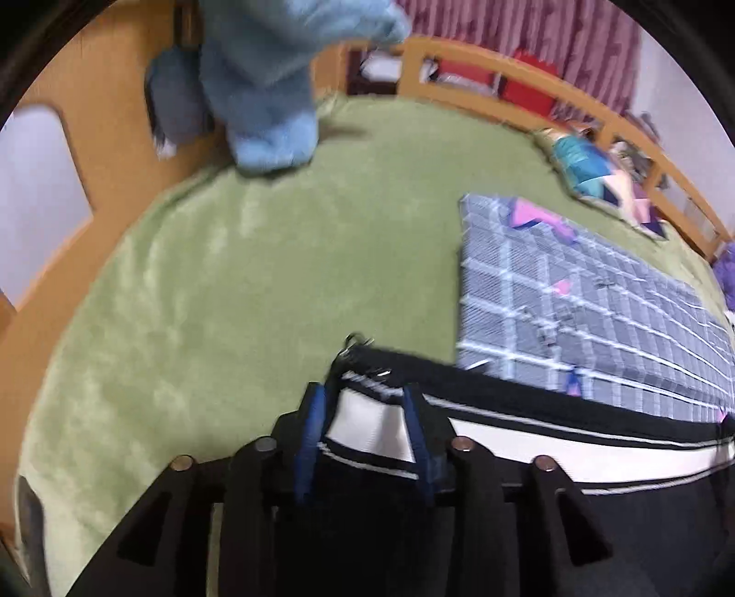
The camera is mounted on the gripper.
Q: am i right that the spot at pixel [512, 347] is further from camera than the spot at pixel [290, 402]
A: yes
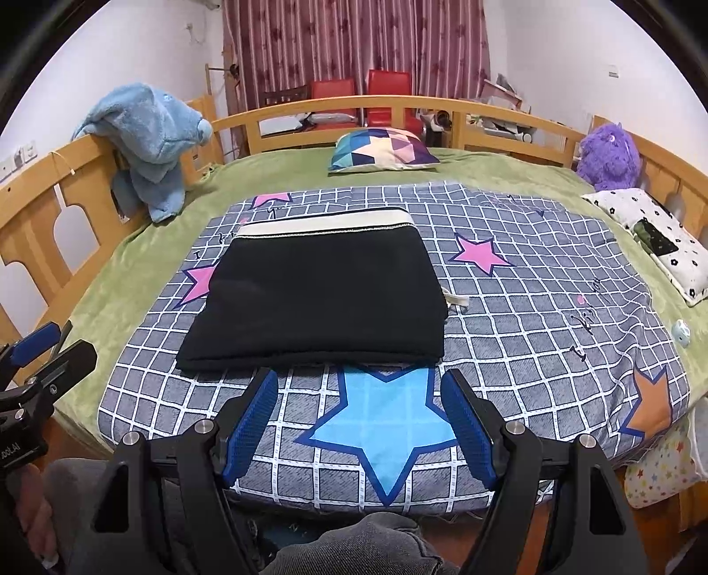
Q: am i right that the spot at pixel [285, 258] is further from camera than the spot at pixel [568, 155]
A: no
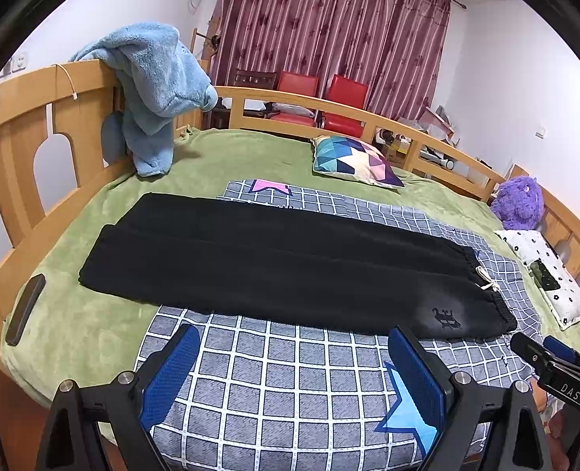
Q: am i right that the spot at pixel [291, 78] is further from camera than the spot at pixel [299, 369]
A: yes
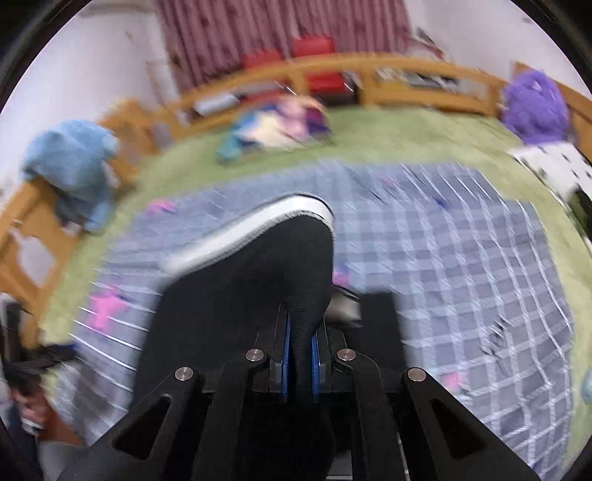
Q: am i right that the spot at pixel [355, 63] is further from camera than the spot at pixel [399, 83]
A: no
